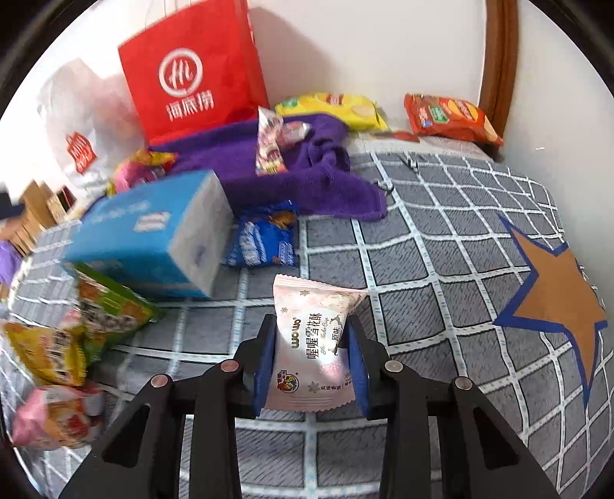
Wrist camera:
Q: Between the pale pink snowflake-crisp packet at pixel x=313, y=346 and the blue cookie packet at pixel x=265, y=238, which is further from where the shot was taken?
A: the blue cookie packet
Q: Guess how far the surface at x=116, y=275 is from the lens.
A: 12.7 centimeters
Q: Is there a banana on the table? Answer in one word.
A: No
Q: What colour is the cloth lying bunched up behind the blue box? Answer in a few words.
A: Purple
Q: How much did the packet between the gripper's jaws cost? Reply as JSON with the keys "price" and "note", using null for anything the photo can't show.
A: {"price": null, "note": "The photo doesn't show what the packet cost."}
